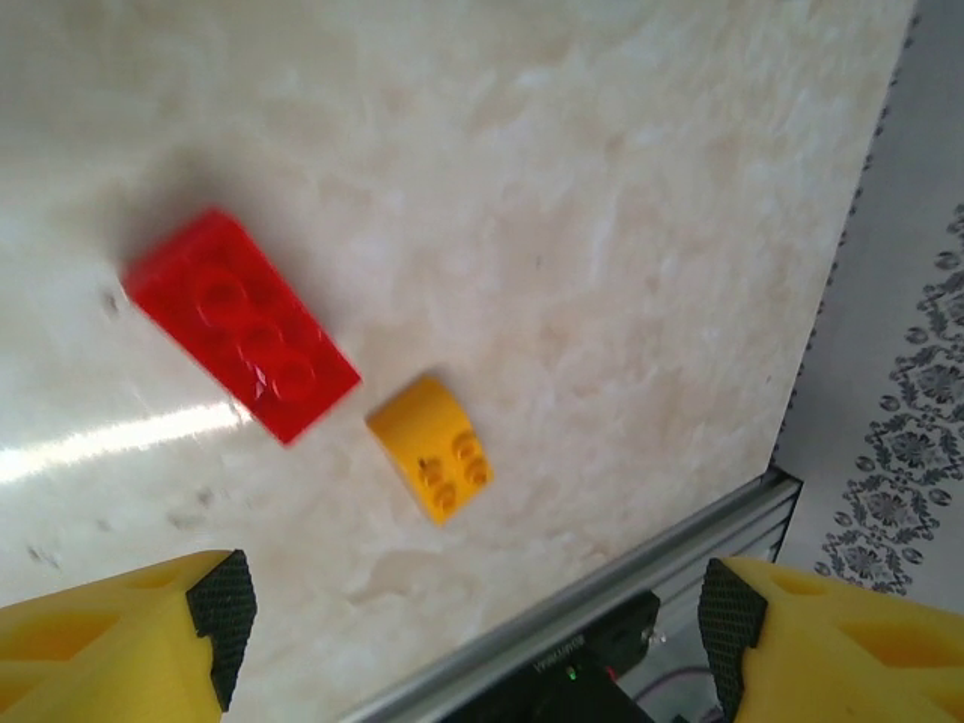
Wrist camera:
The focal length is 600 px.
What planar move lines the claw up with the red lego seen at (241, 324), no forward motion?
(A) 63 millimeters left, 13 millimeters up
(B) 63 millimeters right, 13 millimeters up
(A)
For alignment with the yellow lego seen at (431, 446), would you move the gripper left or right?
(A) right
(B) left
(B)
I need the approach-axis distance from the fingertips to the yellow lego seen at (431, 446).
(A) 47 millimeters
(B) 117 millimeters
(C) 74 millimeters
(B)
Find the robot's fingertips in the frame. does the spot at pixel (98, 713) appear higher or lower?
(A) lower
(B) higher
(A)
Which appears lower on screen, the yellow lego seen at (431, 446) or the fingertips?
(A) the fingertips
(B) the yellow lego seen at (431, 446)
(A)
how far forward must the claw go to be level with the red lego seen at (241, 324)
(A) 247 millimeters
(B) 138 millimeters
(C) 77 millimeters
(C)
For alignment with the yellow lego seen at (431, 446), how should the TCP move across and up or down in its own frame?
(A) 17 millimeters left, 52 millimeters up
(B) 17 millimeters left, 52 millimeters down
(B)
